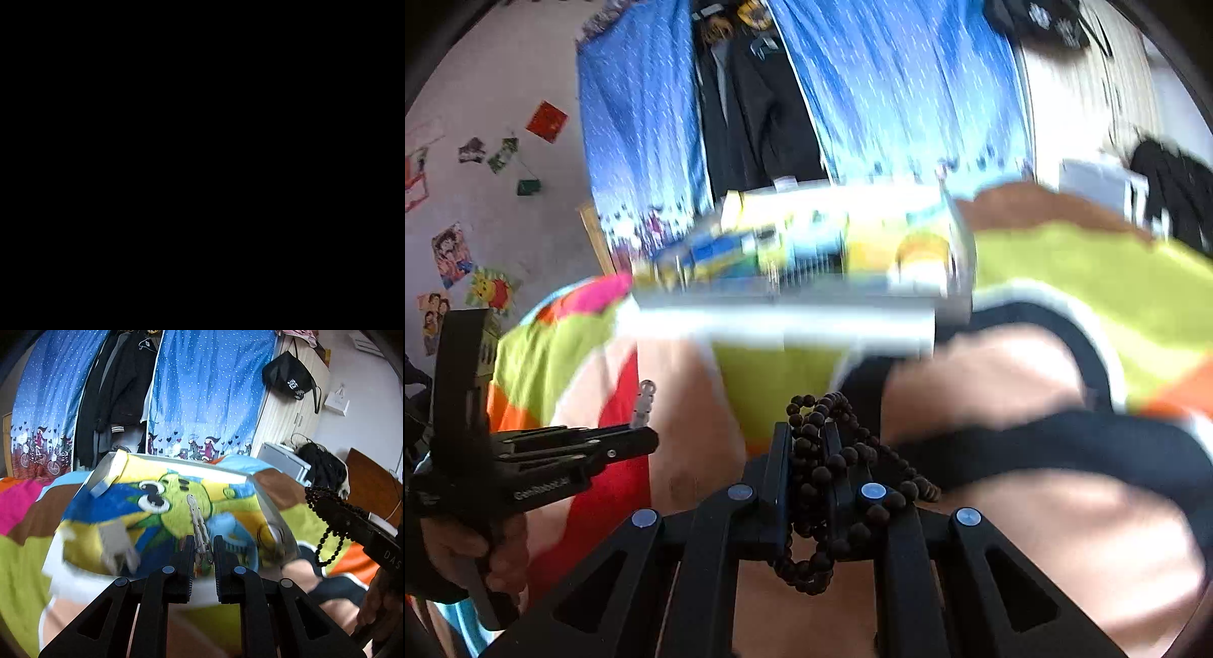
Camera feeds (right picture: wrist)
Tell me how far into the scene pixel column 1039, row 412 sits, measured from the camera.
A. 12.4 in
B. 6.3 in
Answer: B.
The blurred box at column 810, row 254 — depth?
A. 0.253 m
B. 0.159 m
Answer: A.
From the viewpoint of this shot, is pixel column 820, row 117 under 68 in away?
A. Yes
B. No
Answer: A.
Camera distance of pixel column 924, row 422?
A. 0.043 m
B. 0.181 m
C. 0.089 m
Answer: B.
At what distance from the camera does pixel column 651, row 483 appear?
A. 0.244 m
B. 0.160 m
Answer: A.
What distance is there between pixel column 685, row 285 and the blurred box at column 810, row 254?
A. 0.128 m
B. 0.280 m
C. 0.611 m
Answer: A.
